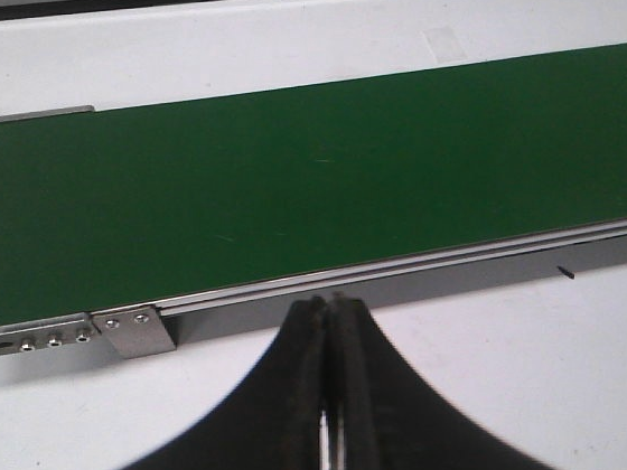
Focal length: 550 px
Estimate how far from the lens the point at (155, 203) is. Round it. 34 cm
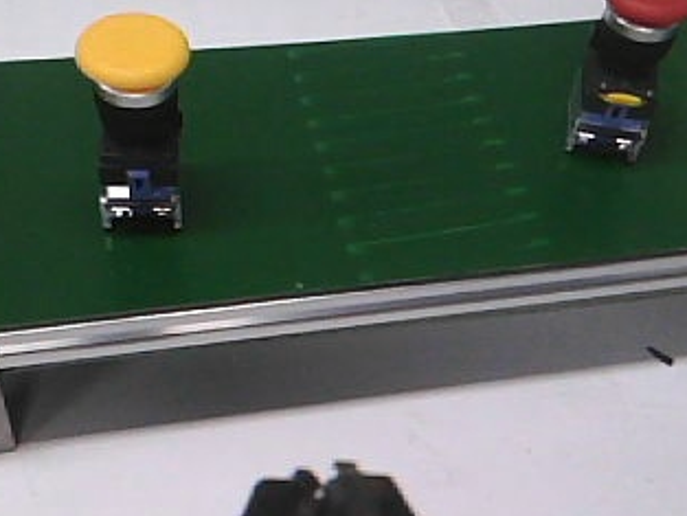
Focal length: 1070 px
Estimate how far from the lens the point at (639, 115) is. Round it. 44 cm
